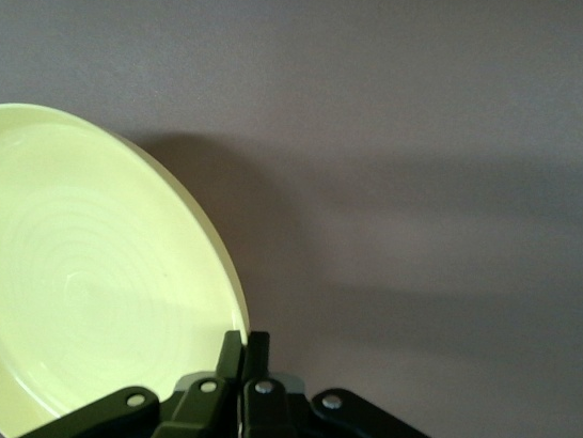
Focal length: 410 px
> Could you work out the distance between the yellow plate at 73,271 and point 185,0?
approximately 149 mm
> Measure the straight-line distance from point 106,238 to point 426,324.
approximately 178 mm
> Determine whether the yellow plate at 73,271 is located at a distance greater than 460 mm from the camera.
no
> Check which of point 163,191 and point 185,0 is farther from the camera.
point 185,0
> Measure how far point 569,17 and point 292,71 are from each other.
approximately 136 mm
